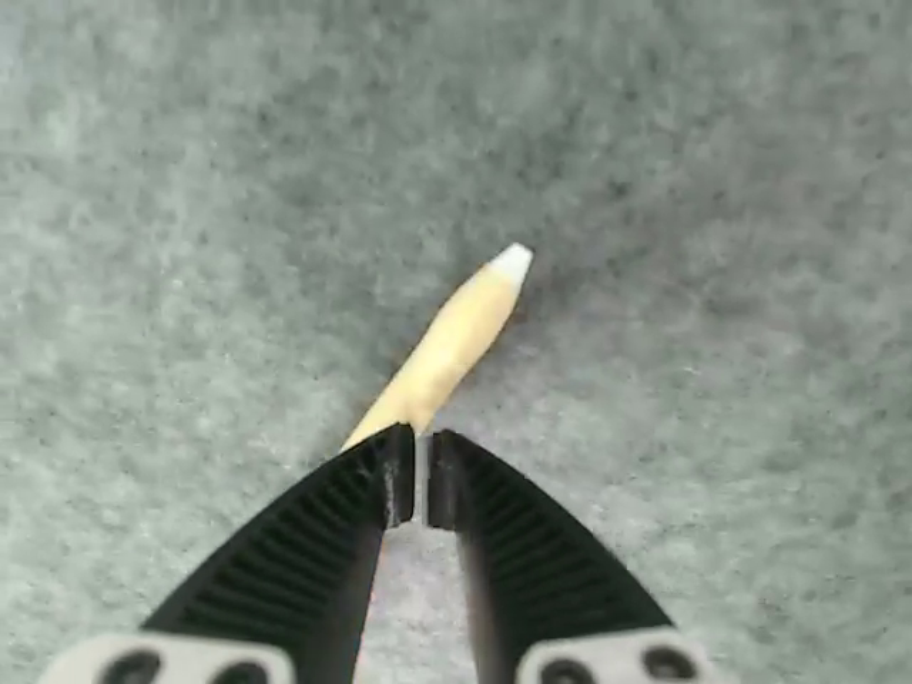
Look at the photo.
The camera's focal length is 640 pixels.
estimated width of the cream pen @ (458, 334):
12 millimeters
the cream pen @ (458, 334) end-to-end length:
44 millimeters
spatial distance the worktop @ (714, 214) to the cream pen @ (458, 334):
52 millimeters
